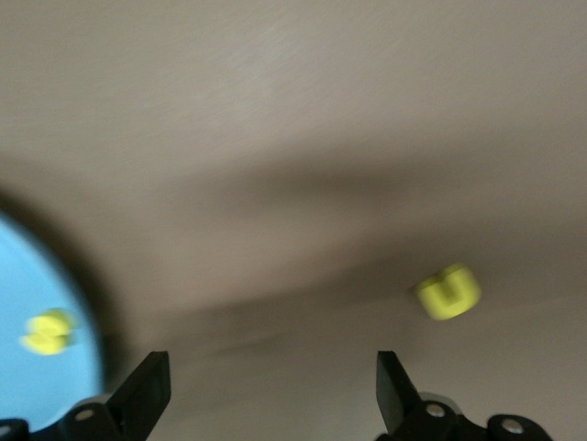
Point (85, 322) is 2.6 cm above the table.
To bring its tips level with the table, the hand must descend 3.7 cm.
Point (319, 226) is 0.0 cm above the table.
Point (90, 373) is 2.5 cm above the table.
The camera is 18.0 cm above the table.
